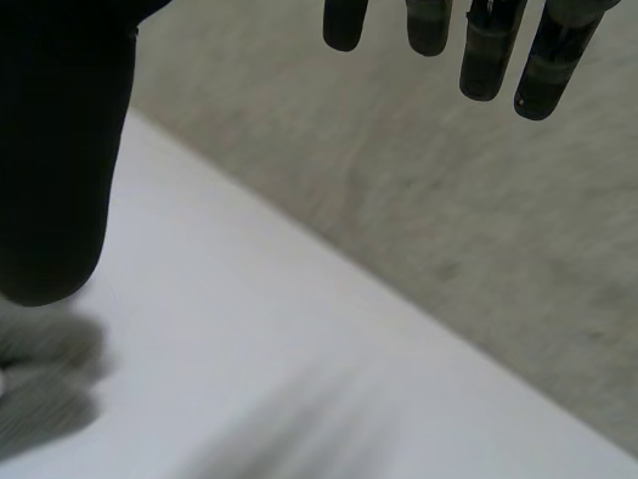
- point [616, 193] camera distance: 22.5 inches
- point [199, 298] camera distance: 19.5 inches
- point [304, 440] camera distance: 15.5 inches
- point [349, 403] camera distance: 18.0 inches
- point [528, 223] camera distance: 24.5 inches
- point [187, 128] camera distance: 33.3 inches
